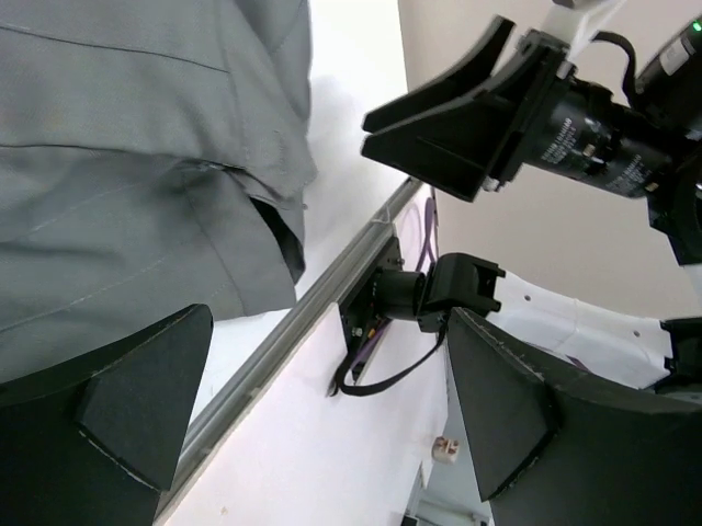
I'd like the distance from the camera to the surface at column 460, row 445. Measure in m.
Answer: 0.979
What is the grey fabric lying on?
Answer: table
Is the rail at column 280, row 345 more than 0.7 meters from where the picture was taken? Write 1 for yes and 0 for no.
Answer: 0
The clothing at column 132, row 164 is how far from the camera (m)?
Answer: 0.191
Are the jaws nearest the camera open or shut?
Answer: The nearest jaws are open.
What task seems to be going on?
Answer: handling a grey garment
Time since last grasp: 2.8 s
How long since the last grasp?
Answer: It has been 2.8 seconds since the last grasp.
